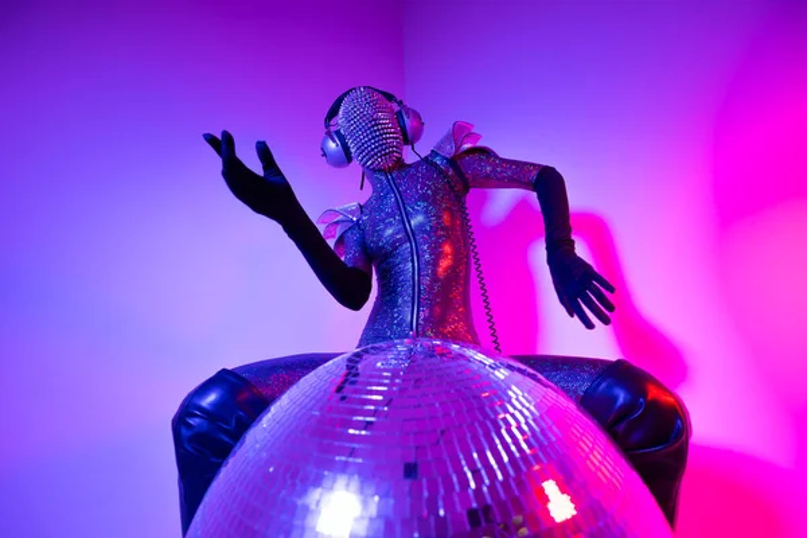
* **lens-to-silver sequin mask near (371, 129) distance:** 1.3 m.
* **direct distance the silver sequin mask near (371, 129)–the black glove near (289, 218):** 0.4 m.
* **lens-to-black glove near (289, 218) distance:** 1.0 m.
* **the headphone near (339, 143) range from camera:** 1.3 m.
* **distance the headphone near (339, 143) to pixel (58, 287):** 0.7 m.
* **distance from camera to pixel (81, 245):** 1.3 m.
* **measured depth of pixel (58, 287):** 1.3 m.
